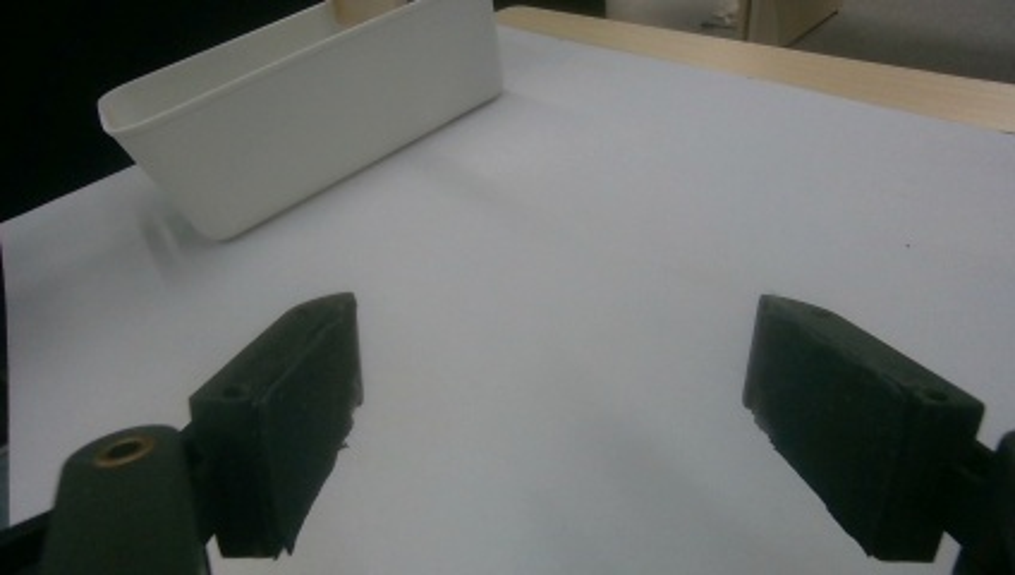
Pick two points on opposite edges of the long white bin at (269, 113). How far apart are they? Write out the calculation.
Actual span ≈ 25.7 cm
Edge pixels: (150, 171), (493, 31)
Span in the image = √((493 − 150)² + (171 − 31)²) = 370 px
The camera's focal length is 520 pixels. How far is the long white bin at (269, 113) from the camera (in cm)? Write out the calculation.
Depth = focal length × actual span / span in the image = 520 × 25.7 / 370 = 36.1 cm
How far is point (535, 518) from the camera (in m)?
0.190
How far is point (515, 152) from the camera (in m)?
0.371
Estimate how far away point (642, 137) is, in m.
0.352
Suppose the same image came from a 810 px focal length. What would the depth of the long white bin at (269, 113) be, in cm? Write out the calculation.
Depth = focal length × actual span / span in the image = 810 × 25.7 / 370 = 56.3 cm
